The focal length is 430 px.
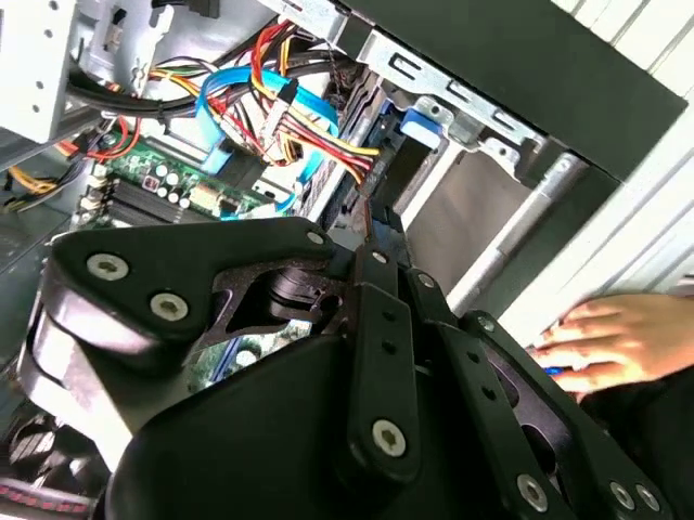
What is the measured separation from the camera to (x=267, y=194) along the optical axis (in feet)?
1.158

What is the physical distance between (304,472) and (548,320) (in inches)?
17.07

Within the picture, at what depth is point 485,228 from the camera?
0.252m

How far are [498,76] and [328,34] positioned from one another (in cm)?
6.4

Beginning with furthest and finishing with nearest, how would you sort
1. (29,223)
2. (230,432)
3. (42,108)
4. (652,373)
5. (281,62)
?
(652,373)
(29,223)
(281,62)
(42,108)
(230,432)

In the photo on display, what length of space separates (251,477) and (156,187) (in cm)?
31.6

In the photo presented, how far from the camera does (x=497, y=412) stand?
0.081 m

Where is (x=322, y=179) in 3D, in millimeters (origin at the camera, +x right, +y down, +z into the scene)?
(-13, -44, 237)

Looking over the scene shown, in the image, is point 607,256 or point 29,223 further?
point 607,256

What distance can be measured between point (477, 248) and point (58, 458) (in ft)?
1.166

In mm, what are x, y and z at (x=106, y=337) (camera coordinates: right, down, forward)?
(-37, 12, 67)

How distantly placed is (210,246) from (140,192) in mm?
281

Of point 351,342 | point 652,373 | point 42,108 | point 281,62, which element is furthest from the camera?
point 652,373

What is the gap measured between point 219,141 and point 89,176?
0.237 metres

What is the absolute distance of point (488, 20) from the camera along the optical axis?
0.147 metres

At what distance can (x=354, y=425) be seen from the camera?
6.4 centimetres

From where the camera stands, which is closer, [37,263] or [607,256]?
[37,263]

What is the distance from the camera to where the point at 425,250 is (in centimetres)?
32.2

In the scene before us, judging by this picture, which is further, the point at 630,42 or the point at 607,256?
the point at 607,256

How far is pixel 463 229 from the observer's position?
28.0 centimetres

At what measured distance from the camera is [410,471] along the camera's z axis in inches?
2.43

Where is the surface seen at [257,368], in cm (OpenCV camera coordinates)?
(-1.6, 2.0, 7.6)

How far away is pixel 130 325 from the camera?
0.065m
